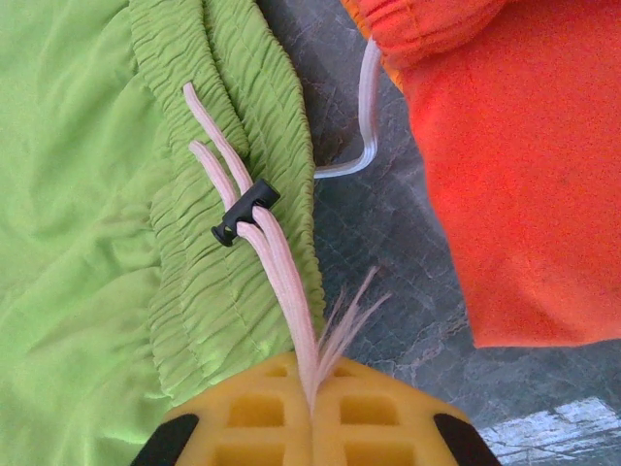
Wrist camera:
The point at (359, 204) closer than 10 cm to the lens? (Y/N) -> N.
The point at (201, 255) is how far from the camera? Round it. -> 14 cm.
Who is nearer to the camera, the point at (439, 65) or the point at (138, 200)? -> The point at (439, 65).
how far away is the point at (102, 254) from the camera in this shot
Round it. -> 22 cm.
how far is it the point at (102, 254) to the point at (544, 78)
Round it. -> 22 cm.
Say the depth of the point at (544, 78). Round it. -> 8 cm.
How much distance separates the camera from the point at (254, 211)? Round it. -> 12 cm.
Distance of the point at (138, 200) relative to the point at (254, 211)? Round it. -> 13 cm.
